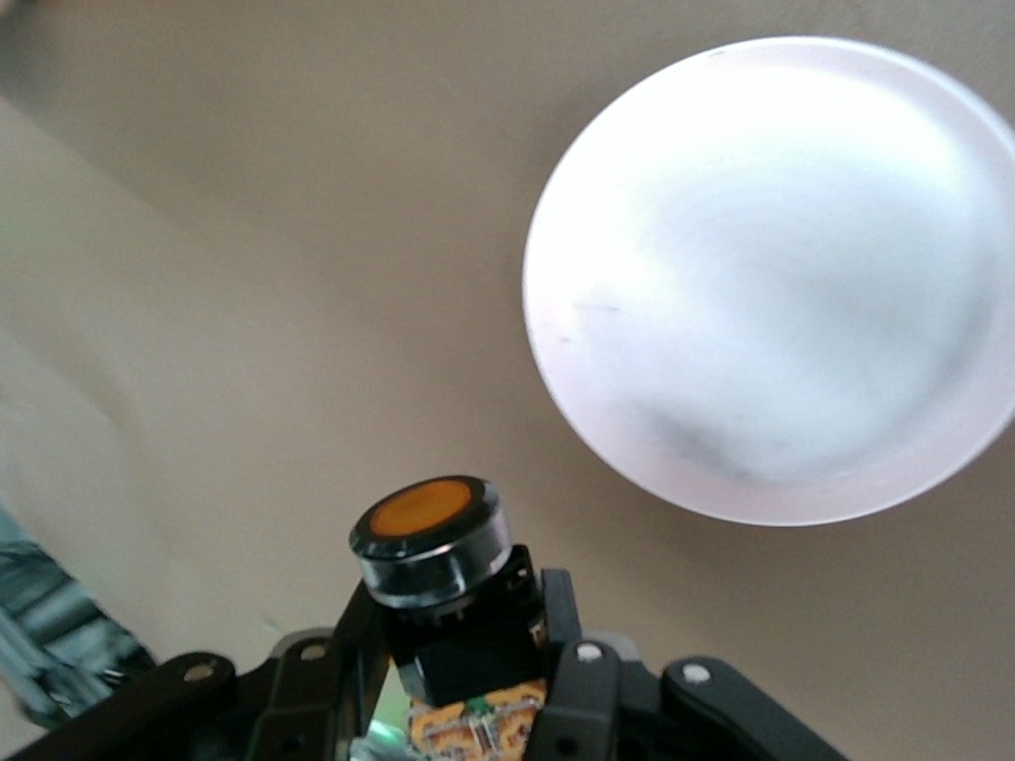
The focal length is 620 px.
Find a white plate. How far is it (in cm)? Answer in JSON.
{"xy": [769, 254], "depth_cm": 23.5}
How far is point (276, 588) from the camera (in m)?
0.515
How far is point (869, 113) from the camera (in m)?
0.201
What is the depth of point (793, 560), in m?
0.278
